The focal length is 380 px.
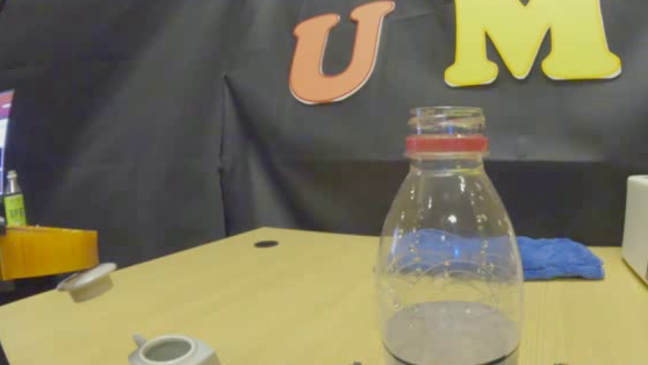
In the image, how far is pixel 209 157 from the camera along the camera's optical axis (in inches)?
52.96

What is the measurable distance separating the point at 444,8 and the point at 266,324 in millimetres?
825

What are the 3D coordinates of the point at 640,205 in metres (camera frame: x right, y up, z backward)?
(0.461, -0.032, -0.404)

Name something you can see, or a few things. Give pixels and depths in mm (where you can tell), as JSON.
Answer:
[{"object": "white lid", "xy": [87, 281]}, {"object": "clear water bottle", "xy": [451, 305]}, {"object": "folded blue towel", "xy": [561, 256], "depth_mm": 494}]

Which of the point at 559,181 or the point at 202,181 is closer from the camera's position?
the point at 559,181

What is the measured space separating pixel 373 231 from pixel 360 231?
42 mm

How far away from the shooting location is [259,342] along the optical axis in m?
0.385

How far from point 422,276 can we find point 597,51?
681 millimetres

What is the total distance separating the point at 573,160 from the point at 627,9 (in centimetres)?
37.6

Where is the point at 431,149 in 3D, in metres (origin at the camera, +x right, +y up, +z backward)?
(0.041, 0.015, -0.138)

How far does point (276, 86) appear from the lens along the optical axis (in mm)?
1180

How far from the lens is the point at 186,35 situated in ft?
4.171

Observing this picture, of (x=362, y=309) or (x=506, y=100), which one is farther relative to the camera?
(x=506, y=100)

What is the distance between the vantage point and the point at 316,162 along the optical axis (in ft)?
3.391

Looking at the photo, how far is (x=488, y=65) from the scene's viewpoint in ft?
2.267

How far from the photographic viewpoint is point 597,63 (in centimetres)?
51.9

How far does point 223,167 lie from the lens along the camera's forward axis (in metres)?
1.360

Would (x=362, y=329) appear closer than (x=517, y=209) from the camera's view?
Yes
